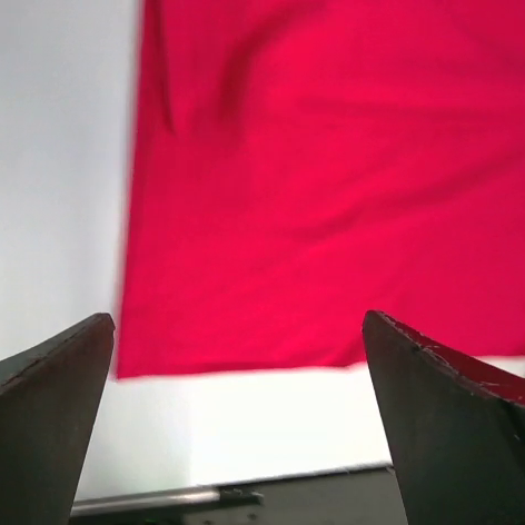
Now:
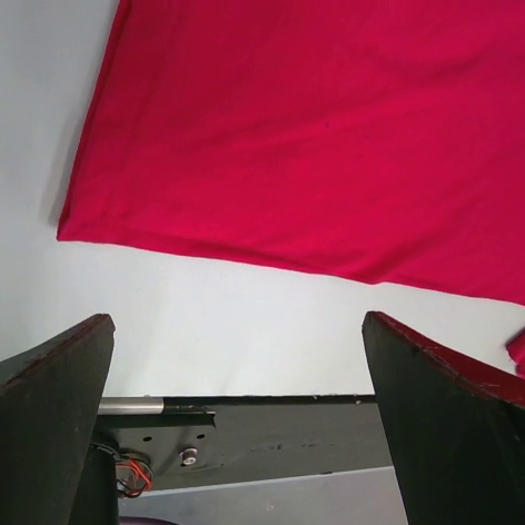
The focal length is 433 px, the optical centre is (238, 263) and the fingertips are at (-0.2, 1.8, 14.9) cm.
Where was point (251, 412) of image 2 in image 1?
[294, 492]
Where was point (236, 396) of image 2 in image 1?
[274, 478]
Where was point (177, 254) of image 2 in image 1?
[196, 374]
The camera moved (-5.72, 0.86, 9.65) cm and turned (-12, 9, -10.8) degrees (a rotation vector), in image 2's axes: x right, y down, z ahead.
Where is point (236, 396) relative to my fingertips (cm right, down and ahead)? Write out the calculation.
Match in image 1: (274, 478)
Lens distortion: small
Without the rotation = (274, 478) rotated by (12, -9, 10.8) degrees = (176, 372)
Disparity in x = 176 − 236 = -60 px
Pixels from centre = 176 − 238 = -62 px
Depth = (focal length × move right − pixels from centre × move ahead) ÷ disparity = (433 × (-5.72) − (-62) × 9.65) ÷ (-60) = (-2476.76 − (-598.3)) ÷ (-60) = -1878.46 ÷ (-60) = 31.3 cm
Right of the camera = (x − centre x) × depth ÷ focal length = (236 − 238) × 31.3 ÷ 433 = -0.1 cm
Down from the camera = (y − centre y) × depth ÷ focal length = (396 − 263) × 31.3 ÷ 433 = 9.6 cm
From the fingertips = (right, down, depth) − fingertips = (-0.1, 9.6, 31.3) − (-0.2, 1.8, 14.9) = (0.1, 7.8, 16.4) cm
Between the fingers? no
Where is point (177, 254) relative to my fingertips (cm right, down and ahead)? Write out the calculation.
Match in image 1: (196, 374)
Lens distortion: small
Without the rotation = (196, 374) rotated by (12, -9, 10.8) degrees = (116, 267)
Disparity in x = 116 − 177 = -61 px
Pixels from centre = 116 − 238 = -122 px
Depth = (focal length × move right − pixels from centre × move ahead) ÷ disparity = (433 × (-5.72) − (-122) × 9.65) ÷ (-61) = (-2476.76 − (-1177.3)) ÷ (-61) = -1299.46 ÷ (-61) = 21.3 cm
Right of the camera = (x − centre x) × depth ÷ focal length = (177 − 238) × 21.3 ÷ 433 = -3.0 cm
Down from the camera = (y − centre y) × depth ÷ focal length = (254 − 263) × 21.3 ÷ 433 = -0.4 cm
From the fingertips = (right, down, depth) − fingertips = (-3.0, -0.4, 21.3) − (-0.2, 1.8, 14.9) = (-2.8, -2.2, 6.4) cm
Between the fingers? no
